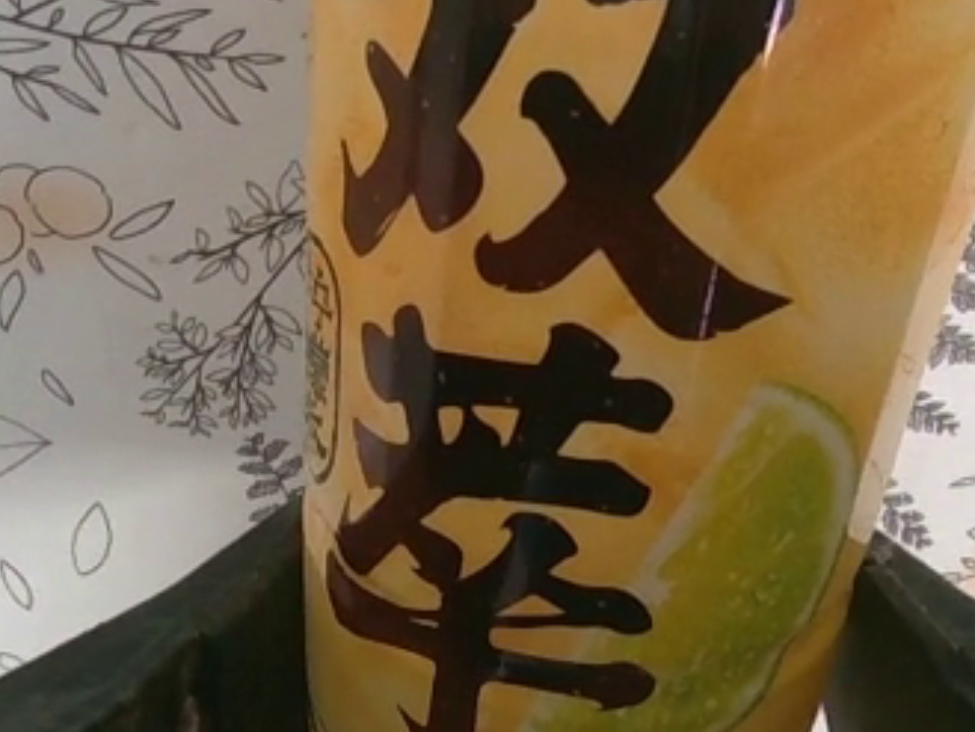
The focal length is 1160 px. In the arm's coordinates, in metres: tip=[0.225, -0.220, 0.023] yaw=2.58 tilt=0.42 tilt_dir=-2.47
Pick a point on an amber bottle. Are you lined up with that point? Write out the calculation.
Amber bottle: pixel (650, 259)
Going straight down, the gripper lands at: (573, 525)
Error right in the picture ~ 0.000 m
Error up in the picture ~ 0.055 m
Picture right, in the arm's axes = (cos(yaw), sin(yaw)) = (cos(2.58), sin(2.58)) = (-0.846, 0.533)
Picture up, in the arm's axes = (-sin(yaw), cos(yaw)) = (-0.533, -0.846)
Move = error right * picture right + error up * picture up = 0.000 * (-0.846, 0.533) + 0.055 * (-0.533, -0.846) = (-0.029, -0.047) m
New position = tip + move = (0.225, -0.220) + (-0.029, -0.047) = (0.196, -0.267) m
Length of the move = sqrt((-0.029)**2 + (-0.047)**2) = 0.055 m
Lined up (within 0.02 m)? 0.055 >= 0.02, so no
